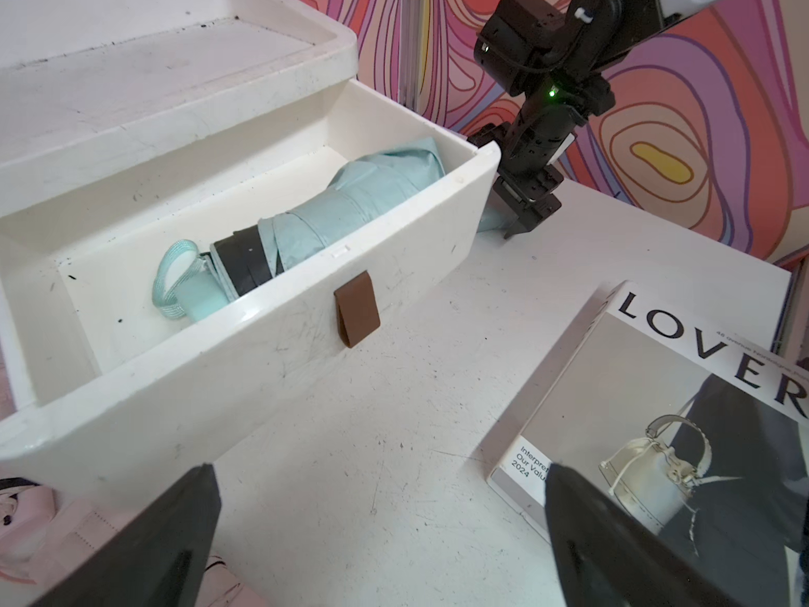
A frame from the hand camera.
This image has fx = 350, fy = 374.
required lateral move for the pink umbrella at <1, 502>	left
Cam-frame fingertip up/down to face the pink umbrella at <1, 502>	down
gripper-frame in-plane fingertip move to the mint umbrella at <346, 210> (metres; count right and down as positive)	(-0.02, -0.04)
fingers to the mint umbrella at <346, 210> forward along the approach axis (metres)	0.13
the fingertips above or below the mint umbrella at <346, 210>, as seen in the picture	below
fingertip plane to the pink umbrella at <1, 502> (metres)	0.10
